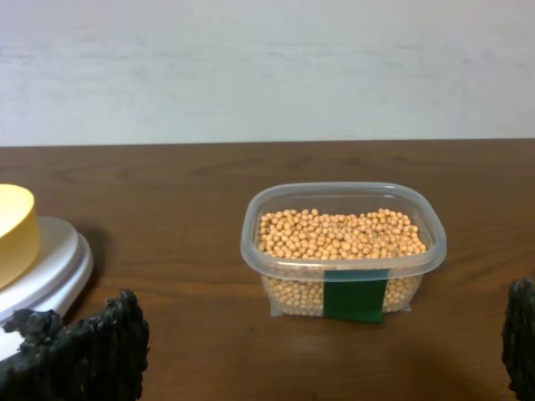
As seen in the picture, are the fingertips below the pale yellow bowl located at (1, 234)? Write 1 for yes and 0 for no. 1
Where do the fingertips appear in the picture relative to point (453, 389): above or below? above
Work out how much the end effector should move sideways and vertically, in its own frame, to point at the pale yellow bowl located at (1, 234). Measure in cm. 22.6 to the left, 5.9 down
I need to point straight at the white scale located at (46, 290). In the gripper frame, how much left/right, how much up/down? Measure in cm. 21.4 to the left, 11.2 down
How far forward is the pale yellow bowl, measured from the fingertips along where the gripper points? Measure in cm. 14.9
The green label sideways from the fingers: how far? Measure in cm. 2.7 to the right
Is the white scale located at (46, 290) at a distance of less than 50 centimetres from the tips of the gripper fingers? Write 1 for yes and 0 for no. 1
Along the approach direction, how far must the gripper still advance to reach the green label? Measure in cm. 14.4
